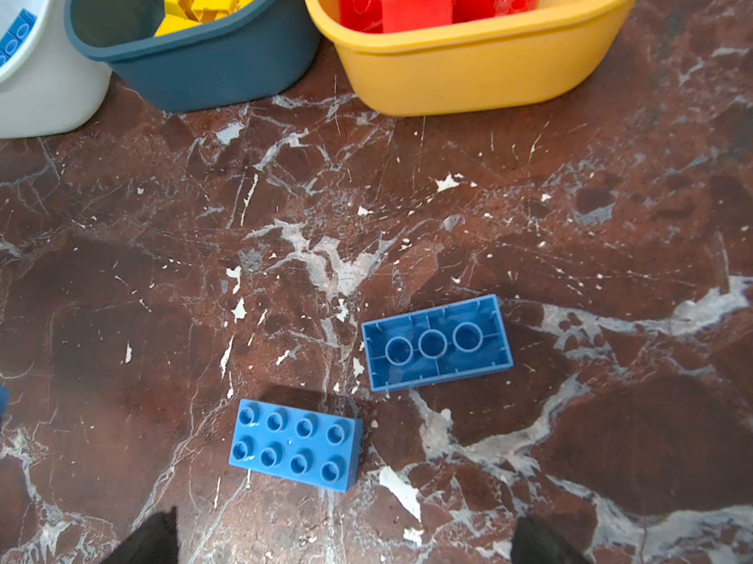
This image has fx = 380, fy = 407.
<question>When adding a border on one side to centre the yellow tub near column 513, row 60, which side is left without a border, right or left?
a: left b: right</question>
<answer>a</answer>
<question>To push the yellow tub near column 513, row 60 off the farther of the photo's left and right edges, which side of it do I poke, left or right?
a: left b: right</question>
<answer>b</answer>
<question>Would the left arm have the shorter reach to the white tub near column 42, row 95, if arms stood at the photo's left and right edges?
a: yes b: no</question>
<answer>a</answer>
